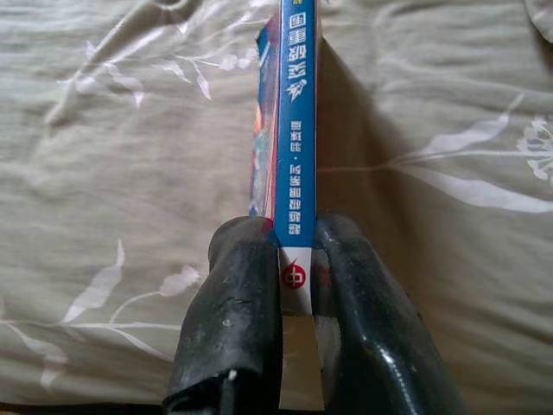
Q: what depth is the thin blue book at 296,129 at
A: approx. 3.9 inches
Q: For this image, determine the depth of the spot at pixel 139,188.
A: approx. 10.8 inches
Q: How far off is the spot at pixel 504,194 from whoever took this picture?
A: approx. 8.5 inches
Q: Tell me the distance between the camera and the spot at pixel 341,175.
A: approx. 9.5 inches
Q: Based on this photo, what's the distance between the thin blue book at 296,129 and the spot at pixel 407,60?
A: approx. 7.9 inches
